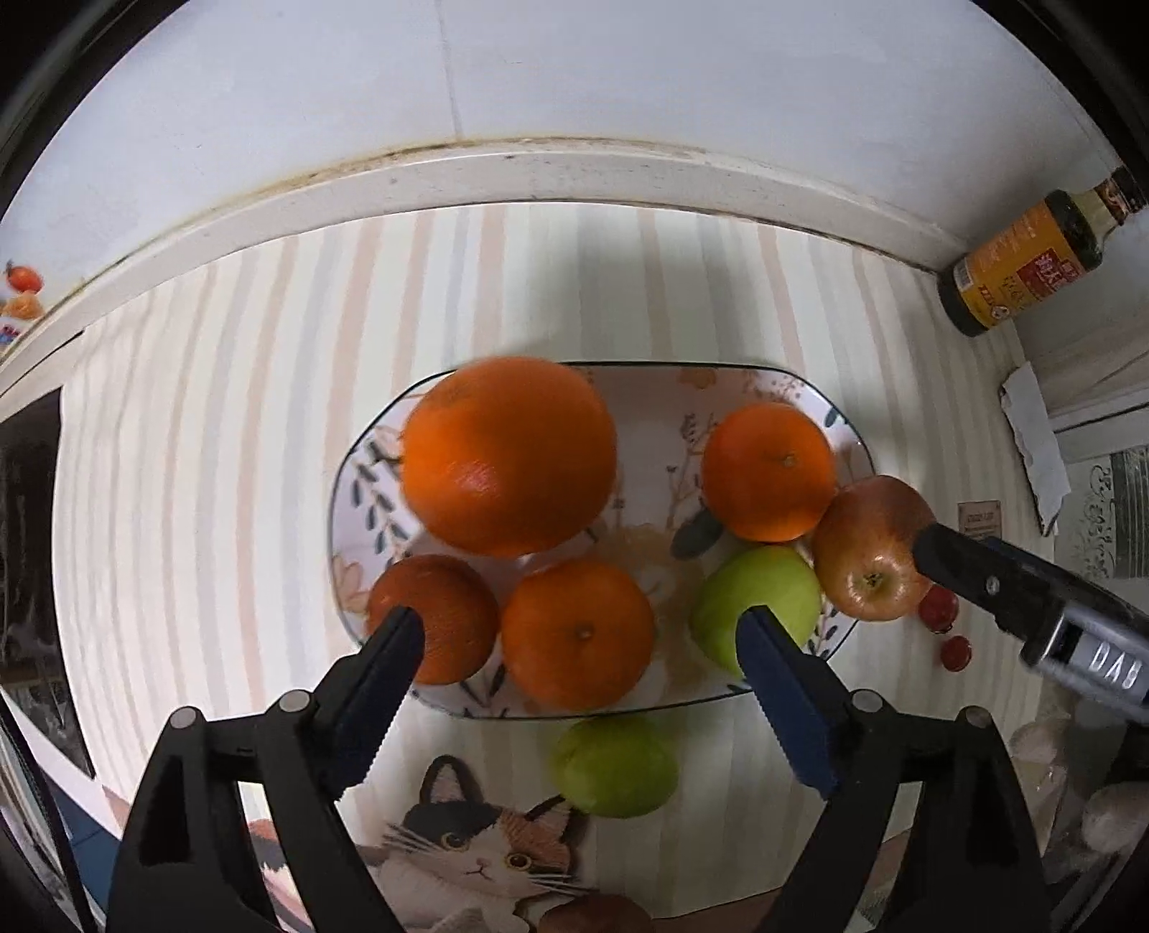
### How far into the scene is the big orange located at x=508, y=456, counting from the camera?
13.5 centimetres

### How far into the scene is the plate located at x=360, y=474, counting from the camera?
18.2 centimetres

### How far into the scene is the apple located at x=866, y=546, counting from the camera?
14.5 centimetres

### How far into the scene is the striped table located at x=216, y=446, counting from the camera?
20.0 centimetres

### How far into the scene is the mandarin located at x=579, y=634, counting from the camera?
15.0 centimetres

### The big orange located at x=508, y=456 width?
7.6 centimetres

